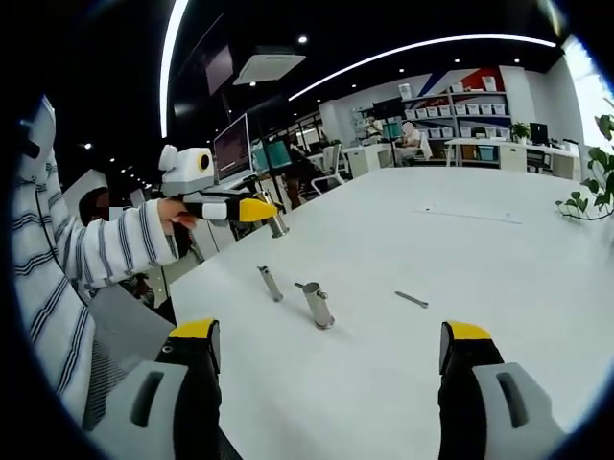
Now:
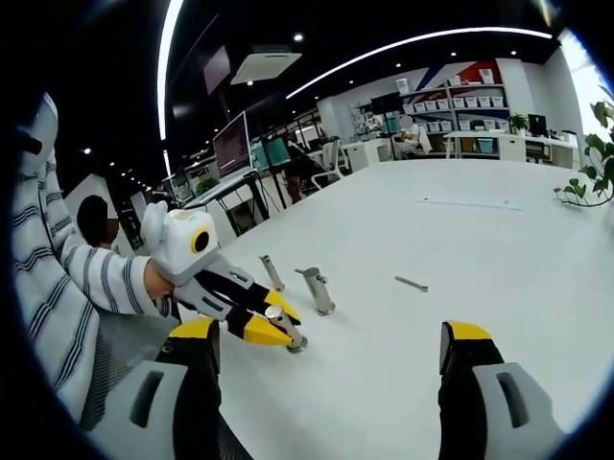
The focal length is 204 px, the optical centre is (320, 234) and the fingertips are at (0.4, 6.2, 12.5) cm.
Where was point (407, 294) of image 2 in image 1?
[407, 310]
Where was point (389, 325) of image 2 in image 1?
[387, 341]
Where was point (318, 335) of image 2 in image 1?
[316, 348]
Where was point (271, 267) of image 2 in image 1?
[270, 278]
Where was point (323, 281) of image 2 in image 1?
[323, 296]
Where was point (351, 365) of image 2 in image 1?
[349, 379]
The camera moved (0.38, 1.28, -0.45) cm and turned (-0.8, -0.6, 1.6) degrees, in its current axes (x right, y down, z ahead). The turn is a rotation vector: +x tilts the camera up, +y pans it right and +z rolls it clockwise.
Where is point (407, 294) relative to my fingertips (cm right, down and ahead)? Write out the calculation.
Same point in image 1: (407, 310)
Lens distortion: too large to triangulate
Depth by eye ≈ 23.0 cm
Right of the camera ≈ 10.9 cm
Down from the camera ≈ 7.5 cm
Offset = (right, down, depth) - fingertips = (10.9, 7.5, 23.0) - (0.4, 6.2, 12.5) = (10.5, 1.3, 10.5) cm
Would the fingertips close on that exact spot? no
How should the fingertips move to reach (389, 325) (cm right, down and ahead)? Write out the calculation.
Same point in image 1: (387, 341)
Lens distortion: too large to triangulate
Depth by eye ≈ 20.0 cm
Right of the camera ≈ 7.6 cm
Down from the camera ≈ 10.0 cm
Offset = (right, down, depth) - fingertips = (7.6, 10.0, 20.0) - (0.4, 6.2, 12.5) = (7.2, 3.8, 7.5) cm
Would the fingertips close on that exact spot? no
